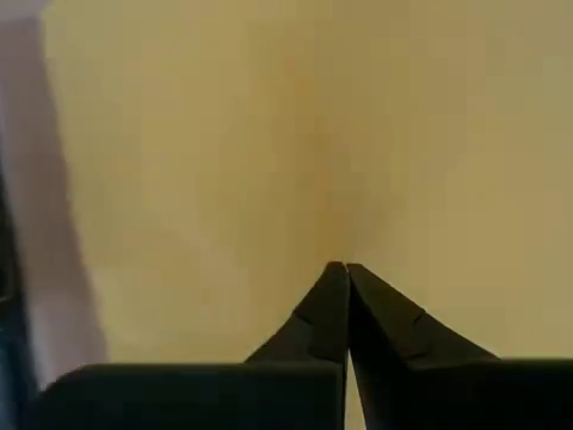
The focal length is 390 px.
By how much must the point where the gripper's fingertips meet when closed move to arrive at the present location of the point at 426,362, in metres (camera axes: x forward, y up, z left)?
(-0.051, -0.003, -0.003)

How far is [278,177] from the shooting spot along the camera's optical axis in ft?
0.626

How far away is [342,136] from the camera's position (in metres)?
0.188

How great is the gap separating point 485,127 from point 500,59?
3.5 cm

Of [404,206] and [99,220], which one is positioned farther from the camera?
[99,220]

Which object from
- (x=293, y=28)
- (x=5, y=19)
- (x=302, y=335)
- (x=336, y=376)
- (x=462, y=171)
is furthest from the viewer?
(x=5, y=19)

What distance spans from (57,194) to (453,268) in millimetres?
200

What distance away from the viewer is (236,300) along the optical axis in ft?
0.612

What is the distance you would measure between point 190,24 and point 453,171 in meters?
0.154

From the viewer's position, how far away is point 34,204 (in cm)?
20.9

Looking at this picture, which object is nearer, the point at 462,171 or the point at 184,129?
the point at 462,171

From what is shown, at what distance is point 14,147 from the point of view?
0.215 m

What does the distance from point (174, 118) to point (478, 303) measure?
172 mm

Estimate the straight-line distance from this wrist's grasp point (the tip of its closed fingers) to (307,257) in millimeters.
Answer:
76

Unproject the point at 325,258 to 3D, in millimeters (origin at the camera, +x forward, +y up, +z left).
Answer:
(182, -20, -19)

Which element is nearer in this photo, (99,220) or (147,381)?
(147,381)

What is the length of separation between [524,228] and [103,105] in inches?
8.57

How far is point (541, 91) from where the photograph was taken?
6.95 inches

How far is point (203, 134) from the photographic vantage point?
0.653ft

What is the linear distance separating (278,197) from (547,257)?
127 millimetres

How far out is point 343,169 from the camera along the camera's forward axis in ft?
0.612

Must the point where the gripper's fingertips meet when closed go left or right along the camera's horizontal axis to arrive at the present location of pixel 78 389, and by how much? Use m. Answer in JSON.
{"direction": "left", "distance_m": 0.037}

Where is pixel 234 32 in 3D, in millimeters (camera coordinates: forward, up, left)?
(204, 94, 26)

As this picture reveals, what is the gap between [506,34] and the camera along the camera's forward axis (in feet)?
0.598

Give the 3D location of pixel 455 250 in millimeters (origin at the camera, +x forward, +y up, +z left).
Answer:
(174, -16, -78)

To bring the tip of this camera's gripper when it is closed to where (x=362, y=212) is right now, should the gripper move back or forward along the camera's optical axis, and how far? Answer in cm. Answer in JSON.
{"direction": "forward", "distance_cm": 7.5}

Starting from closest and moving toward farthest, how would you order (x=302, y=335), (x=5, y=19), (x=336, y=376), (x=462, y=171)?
(x=336, y=376)
(x=302, y=335)
(x=462, y=171)
(x=5, y=19)
